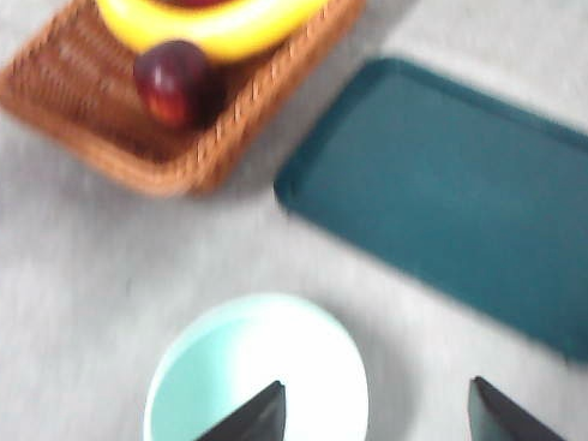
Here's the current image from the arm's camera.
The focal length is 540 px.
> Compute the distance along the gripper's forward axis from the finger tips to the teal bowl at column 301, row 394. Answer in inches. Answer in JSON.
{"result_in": 7.3}
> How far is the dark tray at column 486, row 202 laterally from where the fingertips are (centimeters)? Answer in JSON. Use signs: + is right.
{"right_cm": 7.8}
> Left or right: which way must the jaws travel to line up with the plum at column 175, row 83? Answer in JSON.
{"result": "left"}
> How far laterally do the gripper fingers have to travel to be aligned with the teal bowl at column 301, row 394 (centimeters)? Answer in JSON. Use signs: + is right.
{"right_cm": -4.7}
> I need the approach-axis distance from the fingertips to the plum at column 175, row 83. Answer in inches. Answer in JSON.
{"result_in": 11.4}
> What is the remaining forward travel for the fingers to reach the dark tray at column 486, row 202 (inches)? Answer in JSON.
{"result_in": 10.5}
